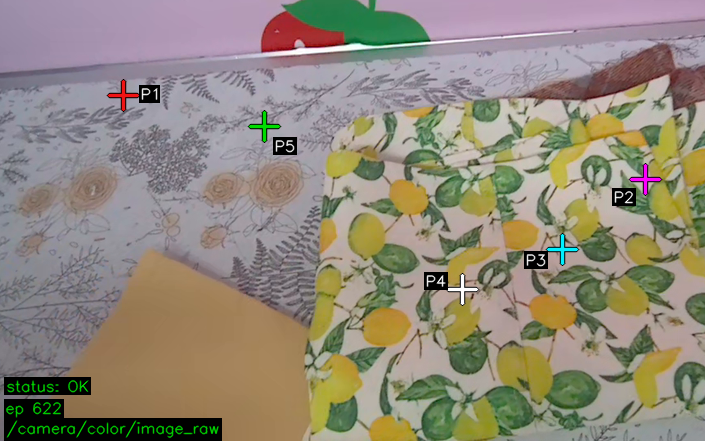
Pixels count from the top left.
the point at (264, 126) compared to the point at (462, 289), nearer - the point at (462, 289)
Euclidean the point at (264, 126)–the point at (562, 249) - 27 centimeters
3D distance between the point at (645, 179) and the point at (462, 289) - 12 centimeters
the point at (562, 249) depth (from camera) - 29 centimeters
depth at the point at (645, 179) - 30 centimeters
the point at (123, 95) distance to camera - 53 centimeters
